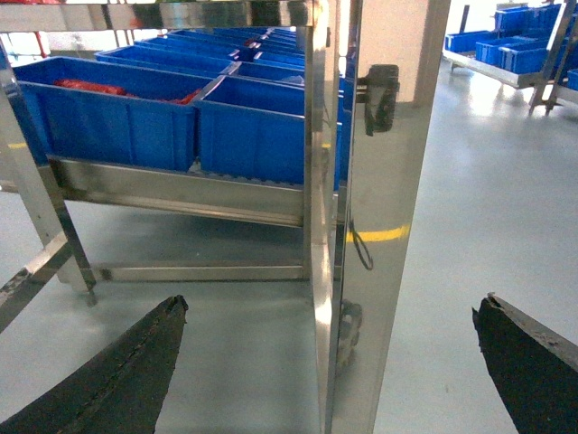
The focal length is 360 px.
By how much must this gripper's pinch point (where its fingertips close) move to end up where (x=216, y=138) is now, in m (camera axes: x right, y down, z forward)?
(-0.195, -0.229, 0.757)

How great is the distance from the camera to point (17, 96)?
676 millimetres

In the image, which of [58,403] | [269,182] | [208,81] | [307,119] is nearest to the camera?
[58,403]

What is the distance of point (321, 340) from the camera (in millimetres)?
594

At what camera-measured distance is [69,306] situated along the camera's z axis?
90.7 cm

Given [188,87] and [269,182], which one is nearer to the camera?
[269,182]

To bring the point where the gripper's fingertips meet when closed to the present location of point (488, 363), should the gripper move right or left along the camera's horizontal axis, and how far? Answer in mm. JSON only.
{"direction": "right", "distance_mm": 42}

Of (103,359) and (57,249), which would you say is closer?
(103,359)

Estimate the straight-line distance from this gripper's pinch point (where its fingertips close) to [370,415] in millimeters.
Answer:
276

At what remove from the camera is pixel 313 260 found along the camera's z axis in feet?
2.547

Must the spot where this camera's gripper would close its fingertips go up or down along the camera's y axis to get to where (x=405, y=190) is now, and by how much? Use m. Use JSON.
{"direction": "up", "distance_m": 0.043}

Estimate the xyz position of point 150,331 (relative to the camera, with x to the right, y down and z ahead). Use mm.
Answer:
(-34, 25, 85)

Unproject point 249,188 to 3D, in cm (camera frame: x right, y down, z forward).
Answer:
(-10.8, -8.9, 87.0)

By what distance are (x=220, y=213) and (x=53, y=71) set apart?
64.5cm

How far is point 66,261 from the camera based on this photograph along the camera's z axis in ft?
2.760

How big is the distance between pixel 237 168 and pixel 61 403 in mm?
863

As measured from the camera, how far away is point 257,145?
874 mm

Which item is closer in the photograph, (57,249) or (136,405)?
(136,405)

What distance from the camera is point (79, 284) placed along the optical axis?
0.871m

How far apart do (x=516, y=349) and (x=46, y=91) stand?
98.4 centimetres

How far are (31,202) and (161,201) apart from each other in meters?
0.278

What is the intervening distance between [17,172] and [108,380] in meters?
0.911

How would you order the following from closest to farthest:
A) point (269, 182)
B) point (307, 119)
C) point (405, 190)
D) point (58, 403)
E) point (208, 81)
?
1. point (58, 403)
2. point (405, 190)
3. point (307, 119)
4. point (269, 182)
5. point (208, 81)

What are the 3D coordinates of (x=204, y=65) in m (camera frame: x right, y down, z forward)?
(-0.359, -0.638, 1.436)

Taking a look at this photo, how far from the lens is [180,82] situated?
1.085 metres

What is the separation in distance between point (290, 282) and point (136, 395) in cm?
92.0

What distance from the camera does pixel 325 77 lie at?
27.77 inches
